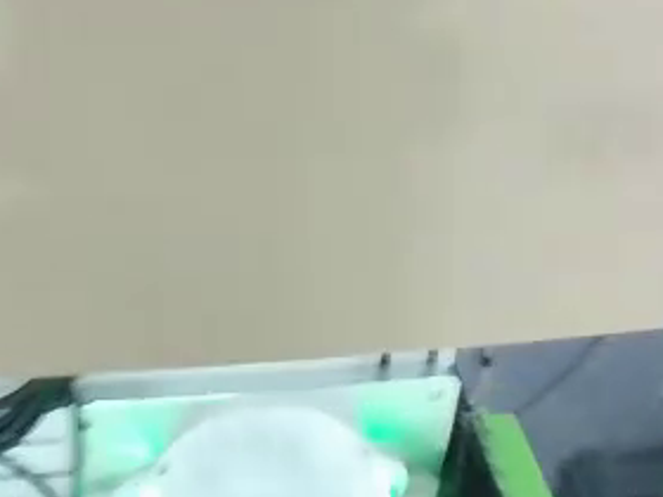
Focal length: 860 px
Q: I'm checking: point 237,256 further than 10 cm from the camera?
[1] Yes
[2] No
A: 1
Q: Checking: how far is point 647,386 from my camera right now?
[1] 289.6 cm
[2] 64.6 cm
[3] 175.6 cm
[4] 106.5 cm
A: 3
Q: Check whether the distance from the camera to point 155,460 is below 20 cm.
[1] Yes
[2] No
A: 2
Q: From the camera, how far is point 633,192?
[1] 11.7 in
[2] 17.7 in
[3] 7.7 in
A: 1
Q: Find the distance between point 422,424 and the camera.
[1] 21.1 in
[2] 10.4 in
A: 1
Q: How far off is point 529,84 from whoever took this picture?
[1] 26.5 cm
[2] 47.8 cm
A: 1
